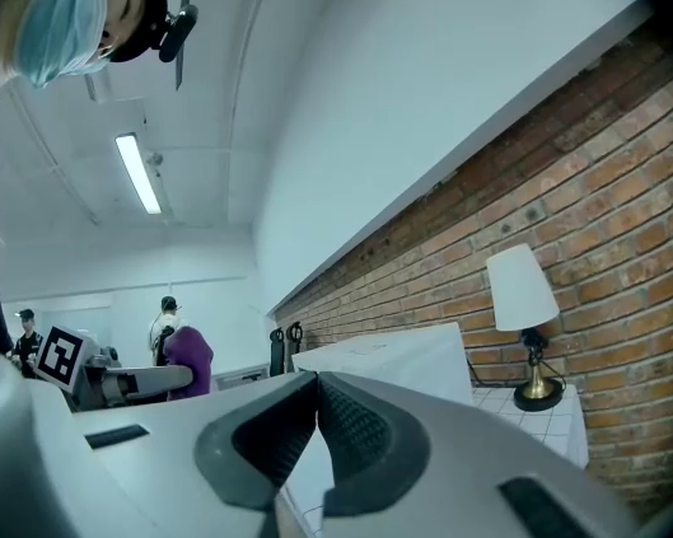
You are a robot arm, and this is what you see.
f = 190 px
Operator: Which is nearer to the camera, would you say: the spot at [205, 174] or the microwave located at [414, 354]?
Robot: the microwave located at [414, 354]
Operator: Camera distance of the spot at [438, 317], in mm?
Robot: I'd estimate 667 millimetres.
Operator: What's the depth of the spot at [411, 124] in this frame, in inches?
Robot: Somewhere near 21.0 inches.
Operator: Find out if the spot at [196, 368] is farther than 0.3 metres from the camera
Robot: no
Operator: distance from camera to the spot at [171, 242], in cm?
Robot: About 251.8 centimetres from the camera.
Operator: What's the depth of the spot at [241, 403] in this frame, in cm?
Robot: About 6.2 centimetres from the camera.
